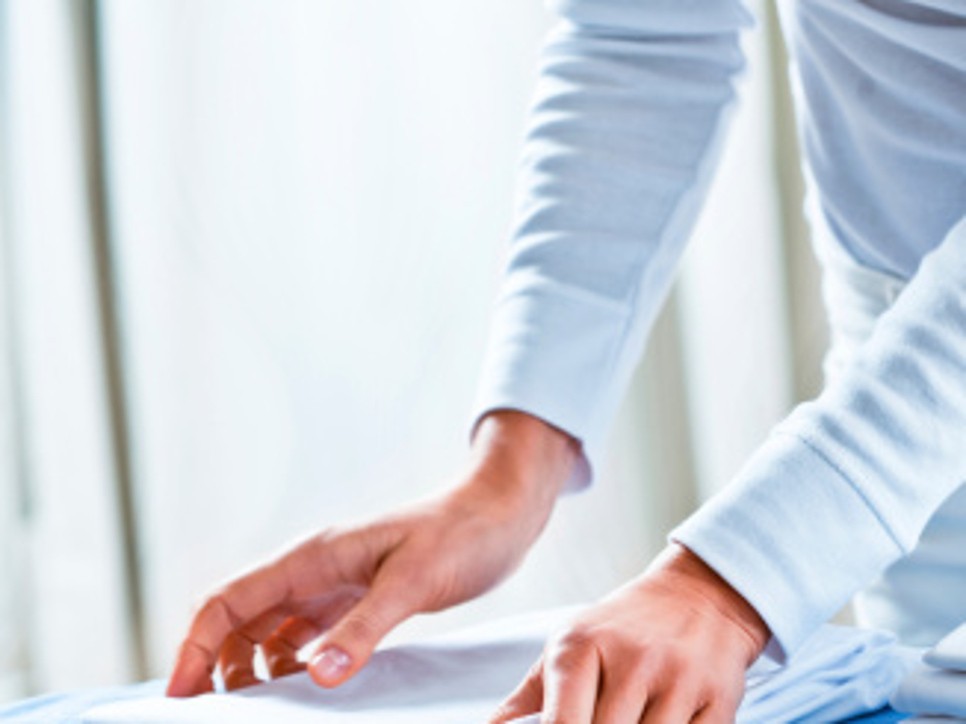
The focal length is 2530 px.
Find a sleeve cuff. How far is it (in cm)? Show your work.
Location: (790, 539)
Opposite edges: (734, 480), (849, 598)
Size in pixels = sqrt((849 - 734)^2 + (598 - 480)^2) = 165 px
True size ≈ 6.6 cm
Depth = focal length * true size / size in pixels = 2530 * 6.6 / 165 = 101.2 cm
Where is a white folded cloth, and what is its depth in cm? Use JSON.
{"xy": [441, 704], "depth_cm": 107.5}
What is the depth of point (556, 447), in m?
1.279
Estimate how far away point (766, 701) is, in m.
1.053
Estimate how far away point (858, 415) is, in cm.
101.2
